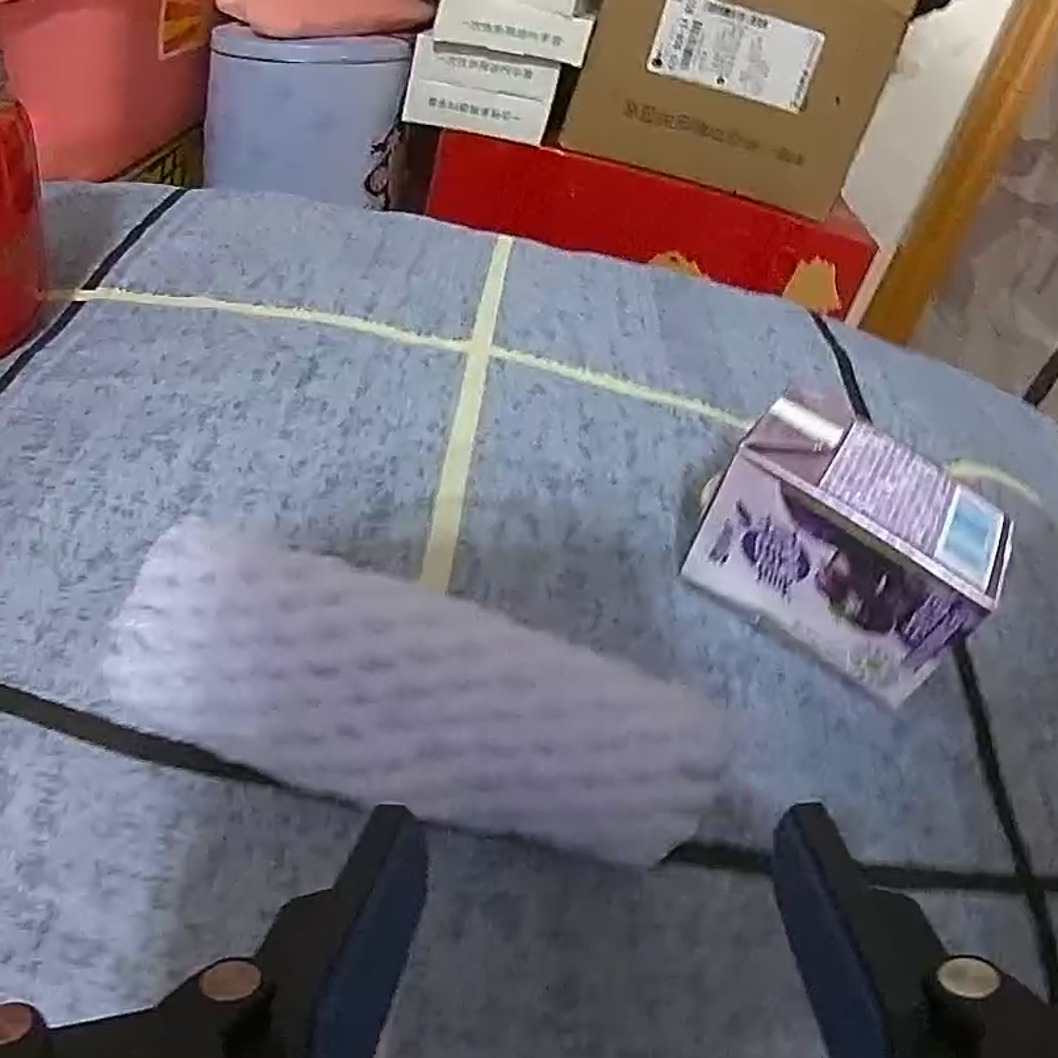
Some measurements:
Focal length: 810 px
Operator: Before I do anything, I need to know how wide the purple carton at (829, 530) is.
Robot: 2.8 in
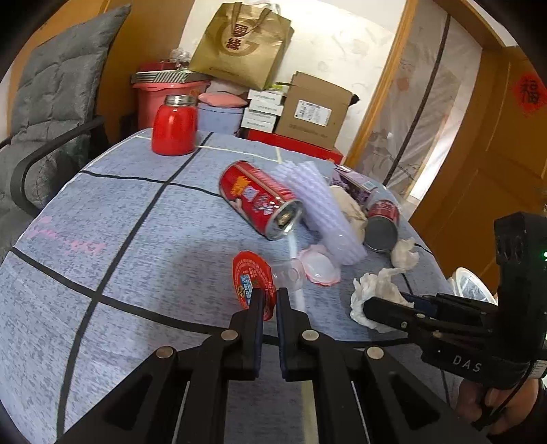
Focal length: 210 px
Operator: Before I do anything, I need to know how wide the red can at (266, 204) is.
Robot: 1.9 in
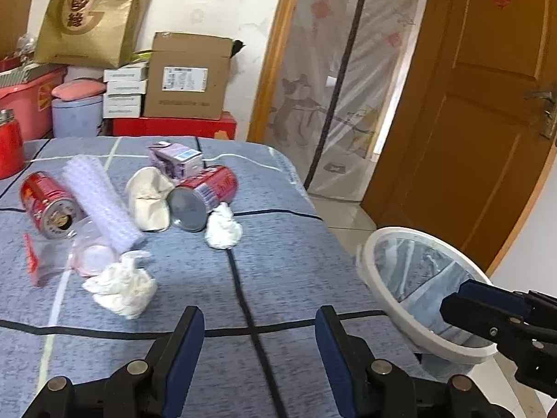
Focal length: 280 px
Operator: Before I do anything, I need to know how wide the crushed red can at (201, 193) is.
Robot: 1.7 in
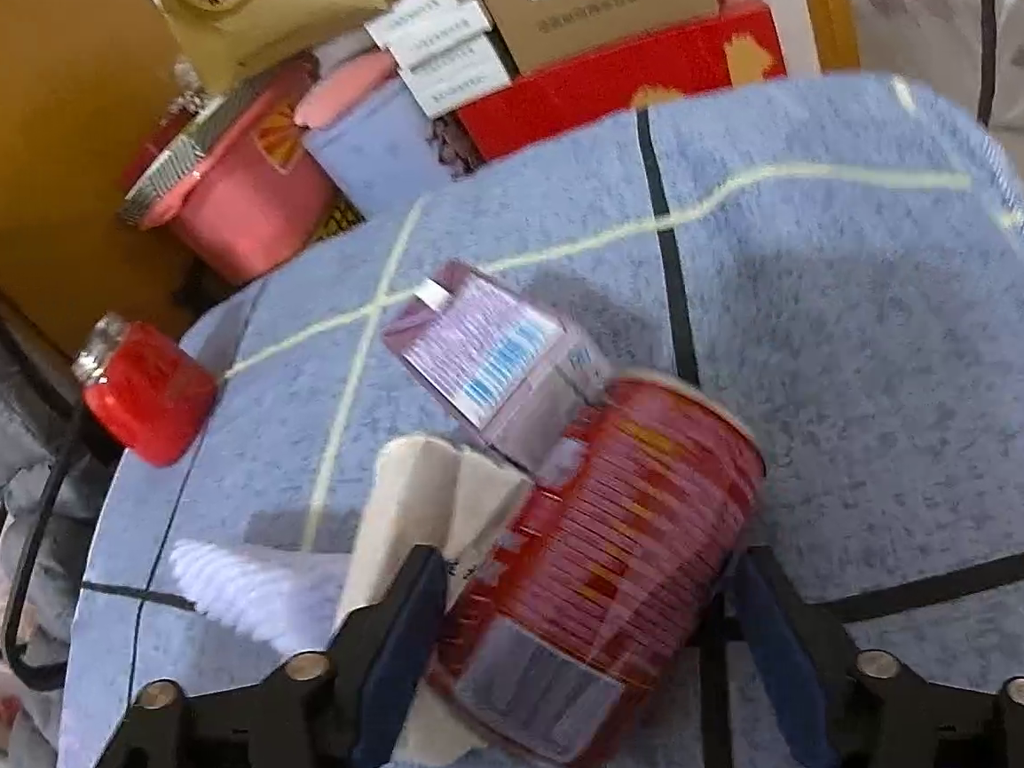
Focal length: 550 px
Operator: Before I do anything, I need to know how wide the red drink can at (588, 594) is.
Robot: 1.8 in
